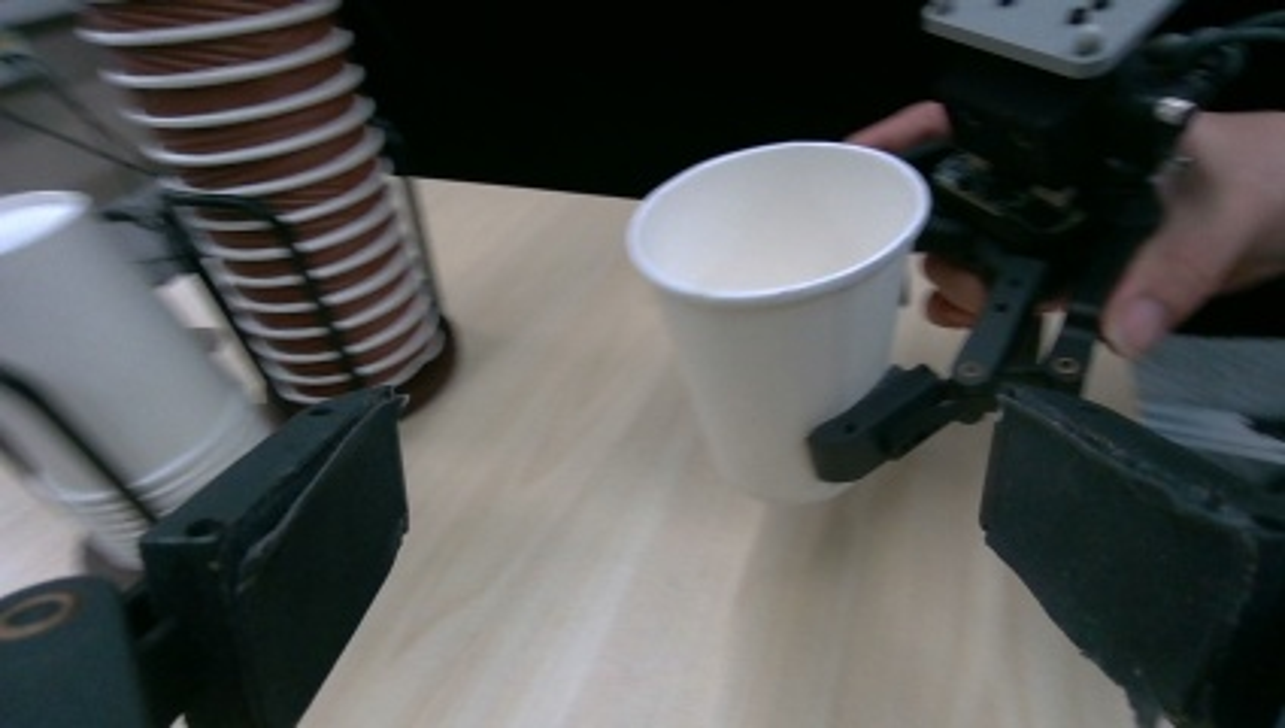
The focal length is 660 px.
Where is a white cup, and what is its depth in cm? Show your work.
Pixel: (774, 235)
Edge pixels: (715, 461), (798, 143)
Apparent size = √((798 - 715)² + (461 - 143)²) = 329 px
True size ≈ 9.9 cm
Depth = focal length × true size / apparent size = 660 × 9.9 / 329 = 19.9 cm
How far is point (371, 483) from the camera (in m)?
0.083
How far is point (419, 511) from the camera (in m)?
0.291
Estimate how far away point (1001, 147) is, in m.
0.195
